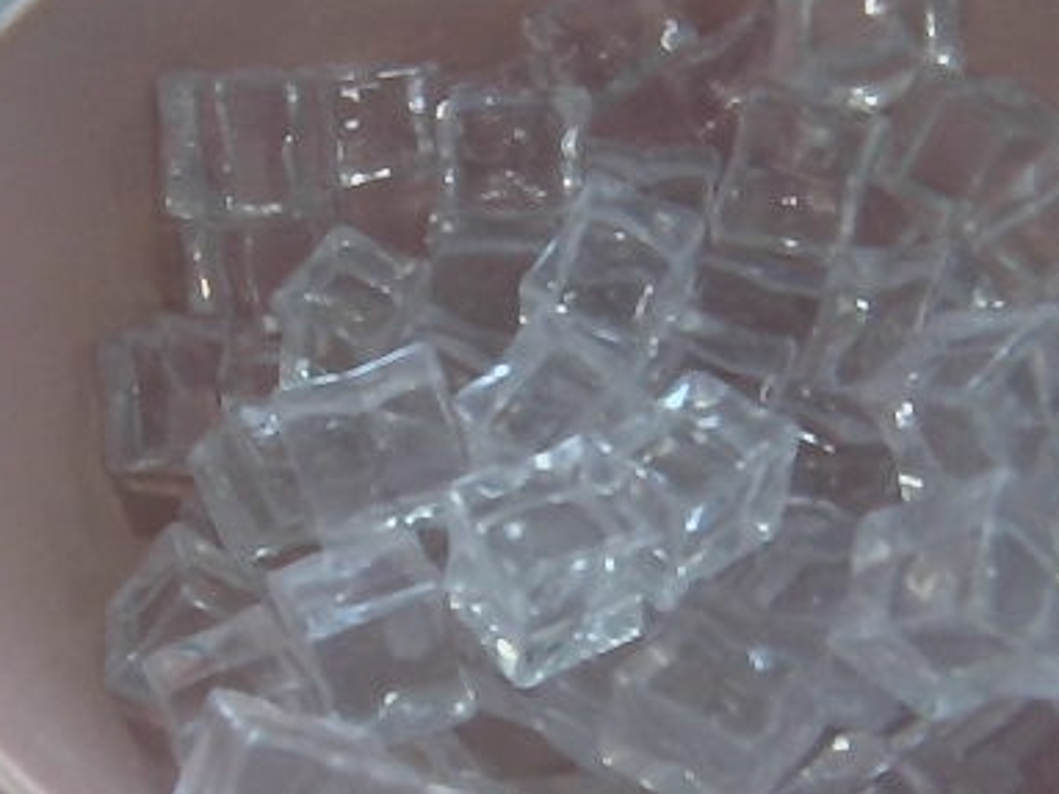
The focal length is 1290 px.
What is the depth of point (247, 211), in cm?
21.9
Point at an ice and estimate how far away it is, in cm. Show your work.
Position in the image: (864, 6)
Opposite edges: (775, 15), (958, 15)
Span in the image = 958 - 775 = 183 px
True span ~ 2.8 cm
Distance = focal length * true span / span in the image = 1290 * 2.8 / 183 = 19.7 cm
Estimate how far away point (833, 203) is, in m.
0.204
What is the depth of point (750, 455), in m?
0.180
